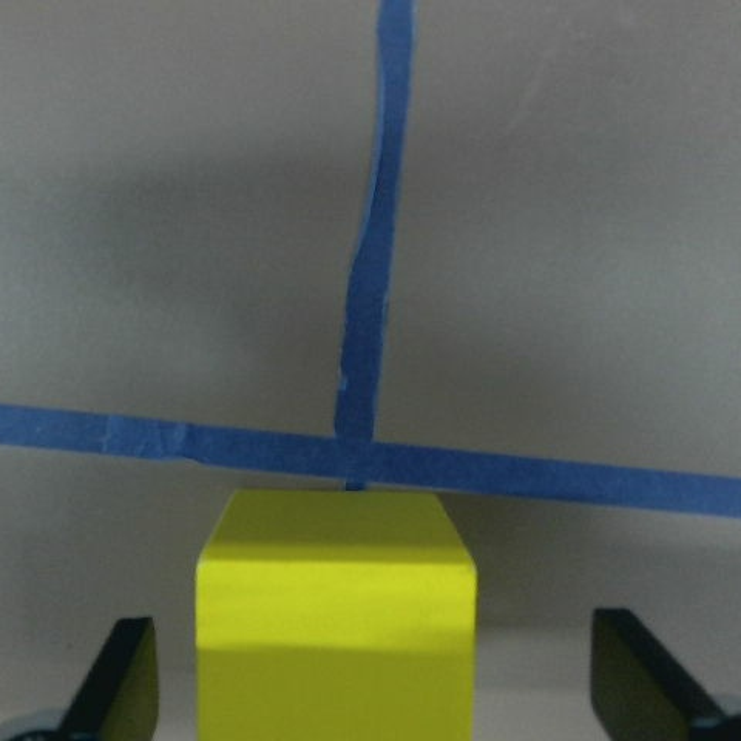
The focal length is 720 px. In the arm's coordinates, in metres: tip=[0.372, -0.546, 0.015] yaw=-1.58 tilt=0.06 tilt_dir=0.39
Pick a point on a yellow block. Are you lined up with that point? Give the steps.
Yellow block: at (337, 609)
Going straight down, the gripper lands at: (368, 630)
Gap right in the image ≈ -0.006 m
Gap up in the image ≈ 0.018 m
Image right, in the arm's axes = (cos(yaw), sin(yaw)) = (cos(-1.58), sin(-1.58)) = (-0.009, -1.000)
Image up, in the arm's axes = (-sin(yaw), cos(yaw)) = (1.000, -0.009)
Move = gap right * image right + gap up * image up = -0.006 * (-0.009, -1.000) + 0.018 * (1.000, -0.009) = (0.018, 0.006) m
New position = tip + move = (0.372, -0.546) + (0.018, 0.006) = (0.390, -0.540) m
Distance to move = sqrt(0.018^2 + 0.006^2) = 0.019 m
Lined up (within 0.02 m)? 0.019 < 0.02, so yes
